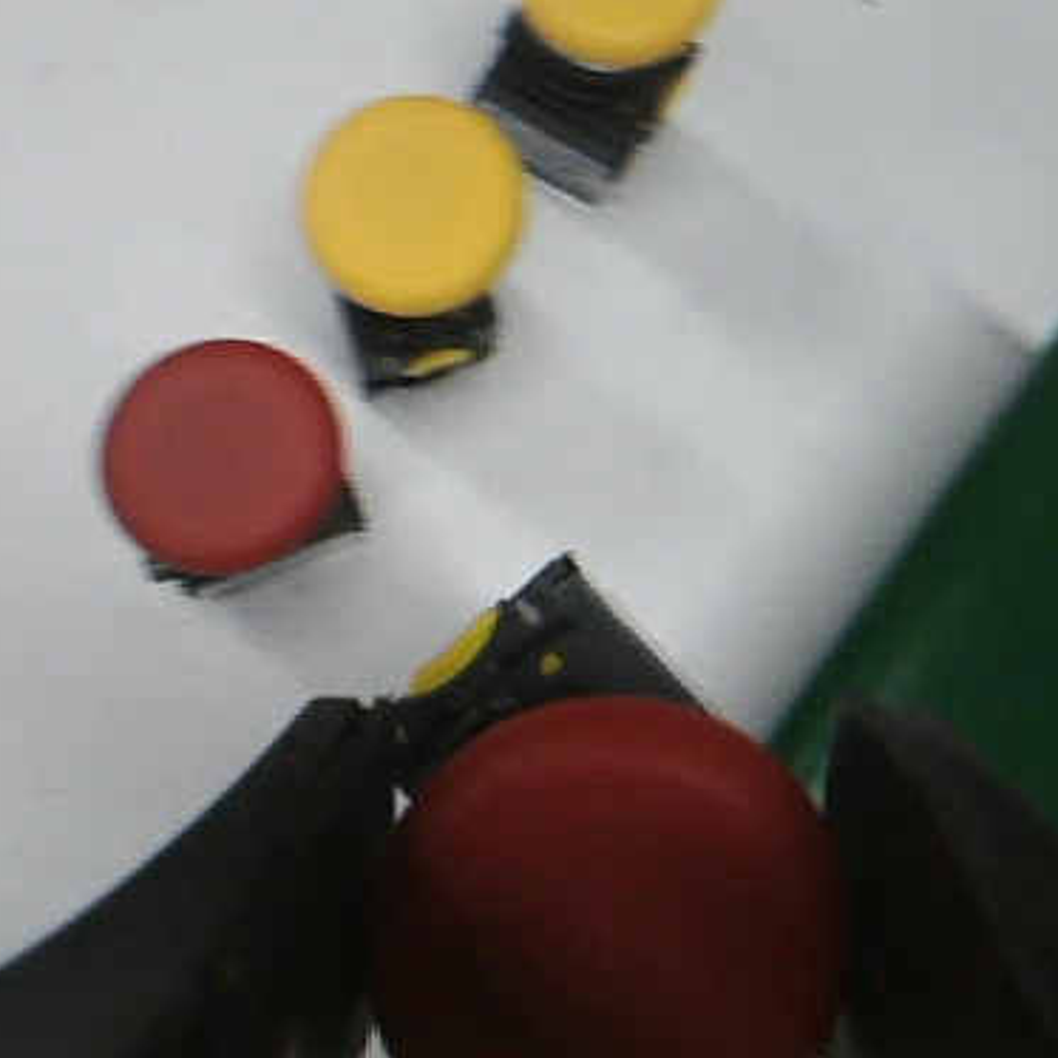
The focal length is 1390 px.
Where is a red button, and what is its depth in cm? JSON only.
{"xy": [225, 438], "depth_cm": 22.4}
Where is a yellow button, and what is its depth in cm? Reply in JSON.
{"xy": [415, 191], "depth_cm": 23.5}
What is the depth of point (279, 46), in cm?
31.4
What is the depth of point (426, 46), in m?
0.32
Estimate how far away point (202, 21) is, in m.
0.31
